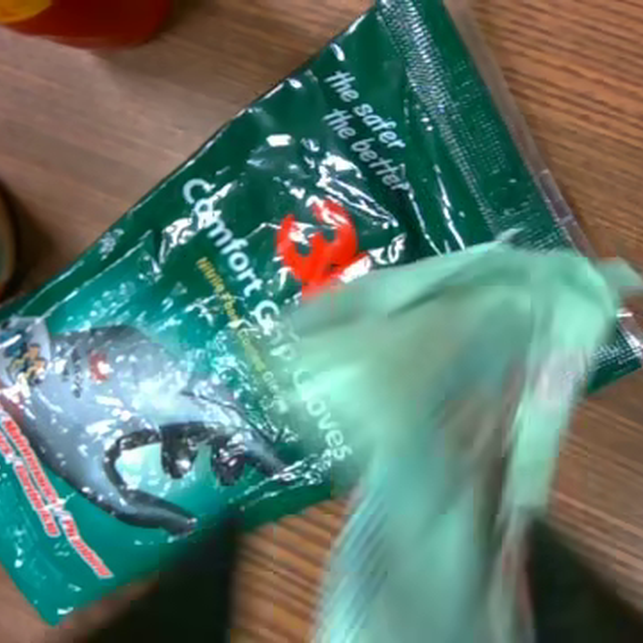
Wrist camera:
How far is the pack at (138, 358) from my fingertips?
Roughly 152 mm
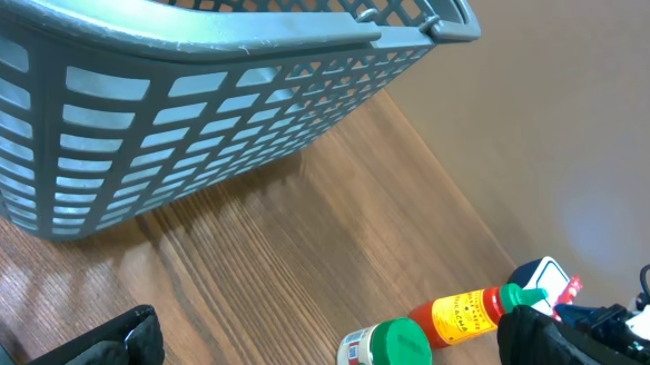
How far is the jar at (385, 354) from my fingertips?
Roughly 280 mm
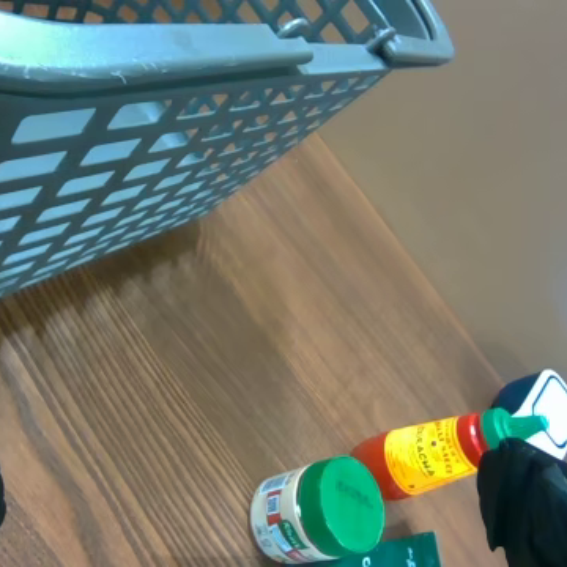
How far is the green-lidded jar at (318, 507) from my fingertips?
Roughly 281 mm
